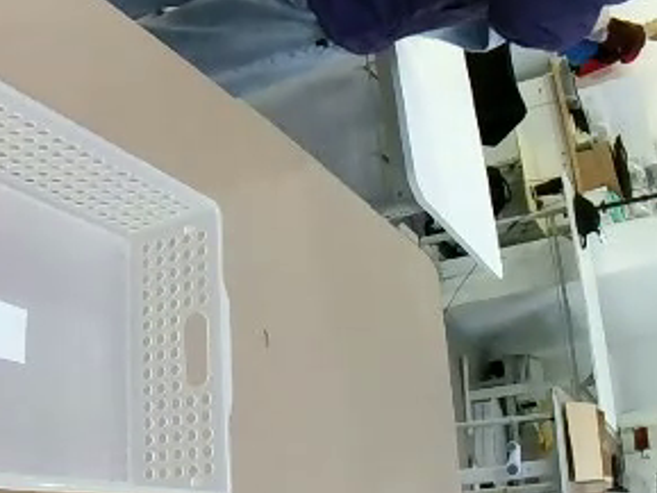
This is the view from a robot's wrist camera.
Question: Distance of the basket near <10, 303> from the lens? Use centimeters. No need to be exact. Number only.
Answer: 48

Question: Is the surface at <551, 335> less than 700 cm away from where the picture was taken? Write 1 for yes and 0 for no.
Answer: 1

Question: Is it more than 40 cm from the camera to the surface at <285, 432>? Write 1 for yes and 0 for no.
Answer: 1

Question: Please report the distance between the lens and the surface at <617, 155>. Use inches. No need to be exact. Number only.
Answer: 174

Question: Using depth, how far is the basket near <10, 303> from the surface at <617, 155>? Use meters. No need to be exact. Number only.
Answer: 4.37

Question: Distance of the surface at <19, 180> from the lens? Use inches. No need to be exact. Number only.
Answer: 20

